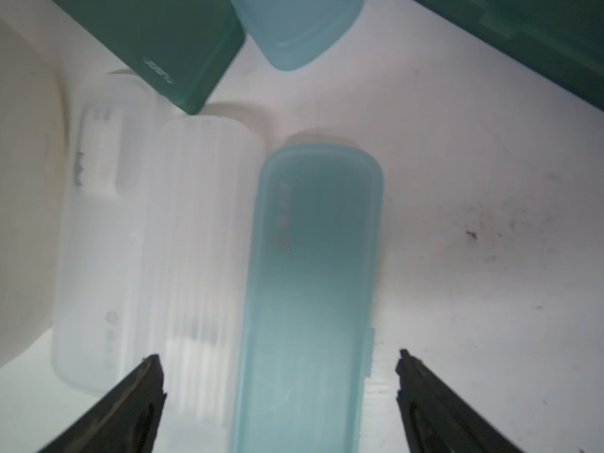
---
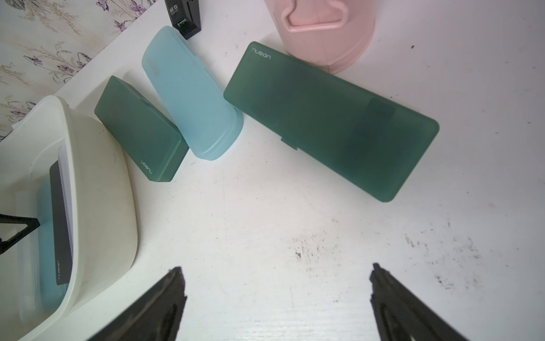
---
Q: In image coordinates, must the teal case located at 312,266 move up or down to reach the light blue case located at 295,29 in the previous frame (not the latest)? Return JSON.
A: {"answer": "up"}
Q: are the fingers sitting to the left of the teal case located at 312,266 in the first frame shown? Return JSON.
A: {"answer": true}
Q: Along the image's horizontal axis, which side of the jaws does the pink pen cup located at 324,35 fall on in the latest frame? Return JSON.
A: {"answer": "right"}
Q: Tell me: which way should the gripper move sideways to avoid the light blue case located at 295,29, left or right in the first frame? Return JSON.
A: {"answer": "left"}
